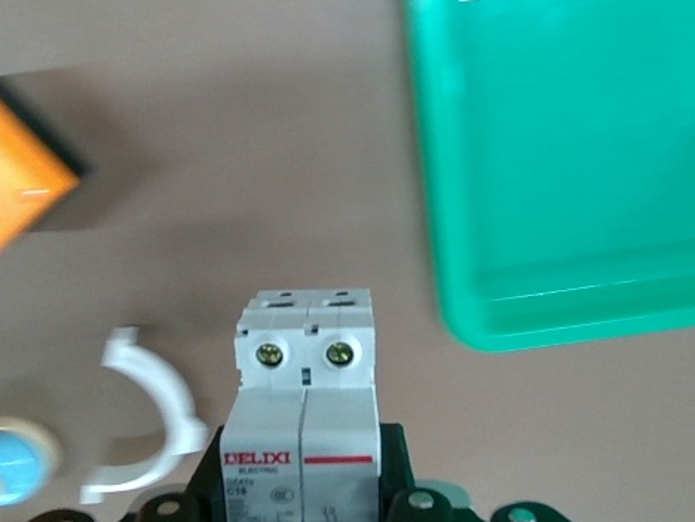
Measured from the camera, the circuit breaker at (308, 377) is 14.9cm away.
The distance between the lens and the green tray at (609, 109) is 35.5cm.
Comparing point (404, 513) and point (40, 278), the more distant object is point (40, 278).
